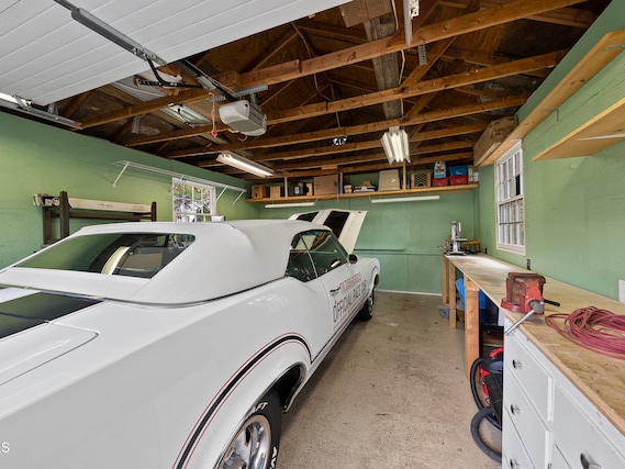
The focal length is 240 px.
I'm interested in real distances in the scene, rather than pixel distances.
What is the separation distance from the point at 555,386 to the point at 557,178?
6.21ft

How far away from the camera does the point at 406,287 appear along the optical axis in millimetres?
5429

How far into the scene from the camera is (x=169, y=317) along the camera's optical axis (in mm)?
996

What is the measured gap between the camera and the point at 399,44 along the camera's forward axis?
5.78 feet

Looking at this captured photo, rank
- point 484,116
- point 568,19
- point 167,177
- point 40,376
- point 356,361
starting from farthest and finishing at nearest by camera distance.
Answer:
1. point 167,177
2. point 484,116
3. point 356,361
4. point 568,19
5. point 40,376

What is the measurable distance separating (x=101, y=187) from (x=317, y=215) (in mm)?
3066

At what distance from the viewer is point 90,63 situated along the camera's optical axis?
1.71 metres

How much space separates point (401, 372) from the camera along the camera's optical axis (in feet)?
7.91

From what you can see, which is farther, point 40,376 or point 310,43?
point 310,43

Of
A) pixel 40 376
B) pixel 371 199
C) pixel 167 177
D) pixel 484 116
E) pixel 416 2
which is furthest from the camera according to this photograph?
pixel 371 199

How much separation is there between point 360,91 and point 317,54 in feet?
2.86

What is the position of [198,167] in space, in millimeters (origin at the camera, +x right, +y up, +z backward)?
(-2254, 1343, -5054)

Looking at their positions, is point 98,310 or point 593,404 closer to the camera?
point 593,404

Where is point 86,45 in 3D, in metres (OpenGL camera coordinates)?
(-1.34, 1.12, -1.54)

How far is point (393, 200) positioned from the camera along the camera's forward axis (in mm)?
4956

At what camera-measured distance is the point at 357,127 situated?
3.33 metres

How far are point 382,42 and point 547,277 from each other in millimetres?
2473

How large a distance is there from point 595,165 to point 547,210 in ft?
2.27

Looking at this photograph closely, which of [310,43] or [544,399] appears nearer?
[544,399]

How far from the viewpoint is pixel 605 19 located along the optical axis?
4.65 ft

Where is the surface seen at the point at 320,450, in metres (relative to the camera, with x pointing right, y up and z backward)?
(0.06, -1.43, -1.62)

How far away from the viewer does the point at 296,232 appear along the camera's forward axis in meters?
2.02

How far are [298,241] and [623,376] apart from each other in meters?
1.95
